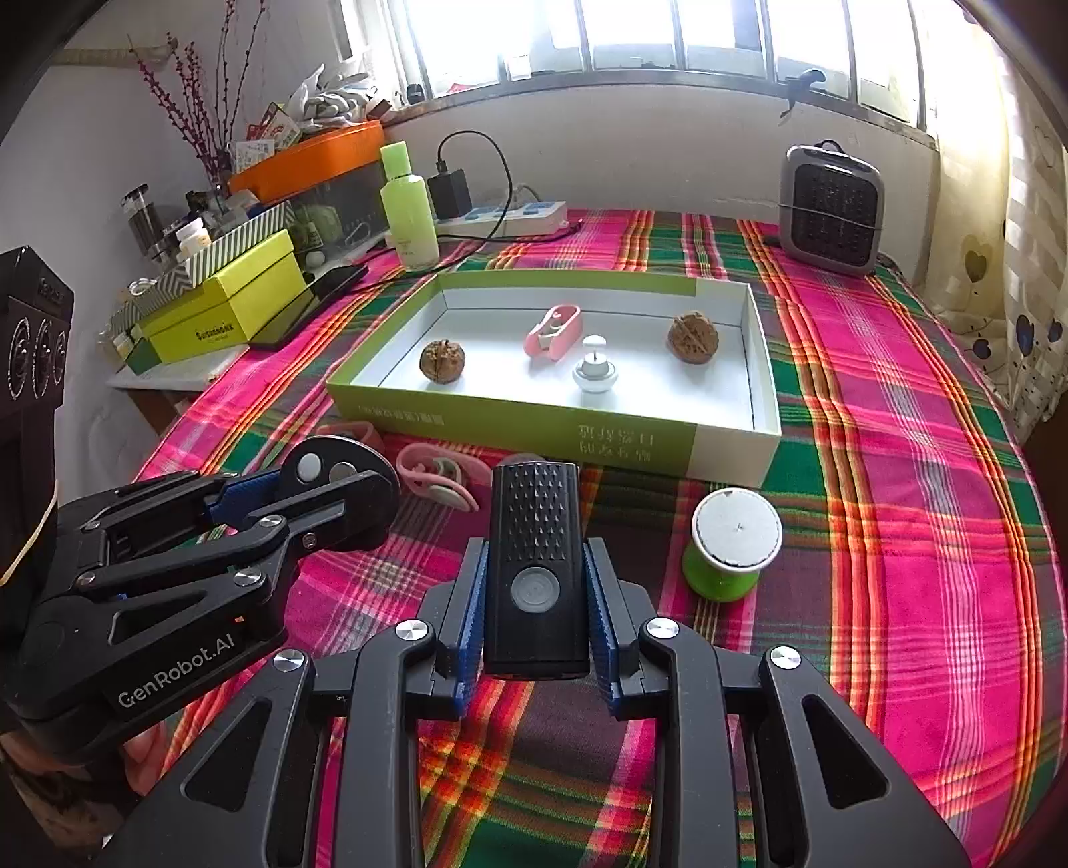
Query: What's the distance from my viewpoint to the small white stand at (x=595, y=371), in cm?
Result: 21.9 centimeters
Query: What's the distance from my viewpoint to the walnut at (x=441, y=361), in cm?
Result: 24.2 centimeters
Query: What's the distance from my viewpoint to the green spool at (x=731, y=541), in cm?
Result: 12.4 centimeters
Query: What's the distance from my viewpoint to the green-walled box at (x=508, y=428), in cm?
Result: 19.5 centimeters
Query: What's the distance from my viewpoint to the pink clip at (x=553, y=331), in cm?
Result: 25.9 centimeters
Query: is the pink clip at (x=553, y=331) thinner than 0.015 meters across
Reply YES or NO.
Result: NO
